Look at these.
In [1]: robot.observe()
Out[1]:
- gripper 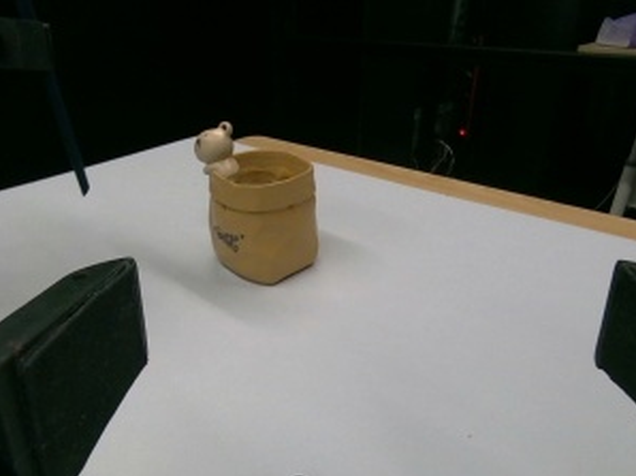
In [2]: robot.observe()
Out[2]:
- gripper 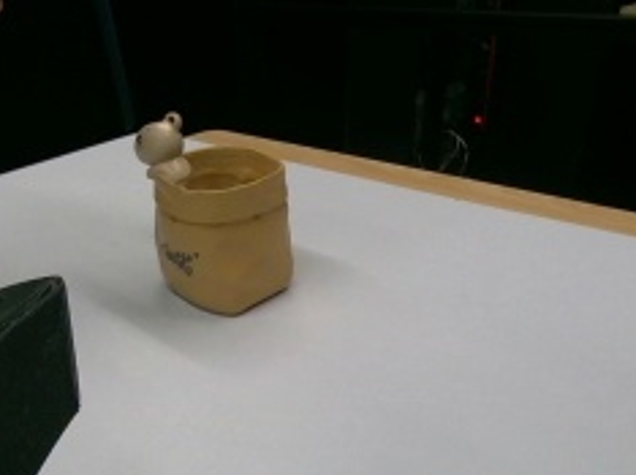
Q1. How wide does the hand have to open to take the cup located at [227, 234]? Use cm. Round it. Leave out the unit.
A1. 7

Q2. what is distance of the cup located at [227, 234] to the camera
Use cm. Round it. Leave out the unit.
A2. 31

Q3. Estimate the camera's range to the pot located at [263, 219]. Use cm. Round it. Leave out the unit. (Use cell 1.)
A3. 31

